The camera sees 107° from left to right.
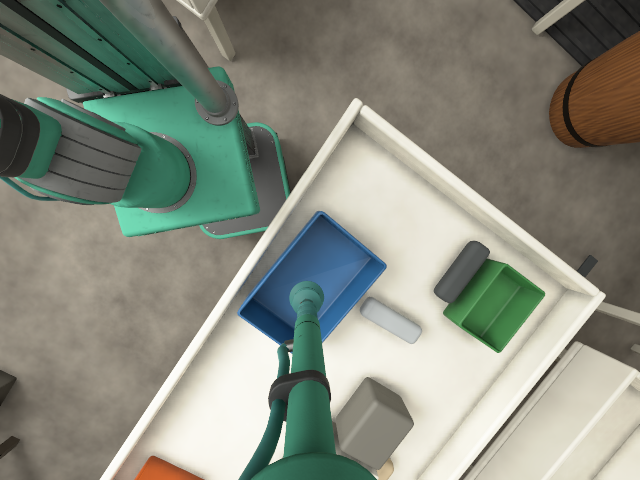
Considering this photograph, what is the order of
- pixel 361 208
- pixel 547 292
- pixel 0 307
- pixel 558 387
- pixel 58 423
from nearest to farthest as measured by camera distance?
1. pixel 361 208
2. pixel 547 292
3. pixel 558 387
4. pixel 0 307
5. pixel 58 423

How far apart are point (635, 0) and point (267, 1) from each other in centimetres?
225.8

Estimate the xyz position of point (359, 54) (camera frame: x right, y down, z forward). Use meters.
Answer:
(0.236, -1.106, 1.411)

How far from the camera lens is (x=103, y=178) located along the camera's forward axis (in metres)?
0.33

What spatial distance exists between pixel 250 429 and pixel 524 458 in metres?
1.36

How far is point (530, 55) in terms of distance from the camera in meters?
1.48

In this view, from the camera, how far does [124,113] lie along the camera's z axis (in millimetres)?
500

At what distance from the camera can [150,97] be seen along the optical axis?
500 millimetres

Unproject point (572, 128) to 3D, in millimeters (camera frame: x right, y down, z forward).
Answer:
(1530, -676, 1434)

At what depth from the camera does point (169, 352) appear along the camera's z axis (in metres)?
1.57

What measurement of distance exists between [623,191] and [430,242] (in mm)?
1981

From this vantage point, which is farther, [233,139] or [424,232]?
[424,232]

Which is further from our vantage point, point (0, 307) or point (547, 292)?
point (0, 307)

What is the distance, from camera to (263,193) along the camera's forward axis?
1.22m

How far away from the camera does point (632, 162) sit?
63.88 inches

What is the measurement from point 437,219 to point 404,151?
0.841 ft

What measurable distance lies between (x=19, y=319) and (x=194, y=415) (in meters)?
1.60

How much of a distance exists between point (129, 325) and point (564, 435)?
95.43 inches

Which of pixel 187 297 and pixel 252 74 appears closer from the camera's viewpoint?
pixel 252 74

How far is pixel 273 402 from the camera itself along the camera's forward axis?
4.05 inches

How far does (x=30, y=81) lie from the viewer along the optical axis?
4.301 feet

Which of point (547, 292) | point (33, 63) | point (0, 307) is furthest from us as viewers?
point (0, 307)

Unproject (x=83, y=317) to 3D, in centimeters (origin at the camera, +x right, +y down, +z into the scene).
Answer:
(-149.9, 49.1, 150.0)
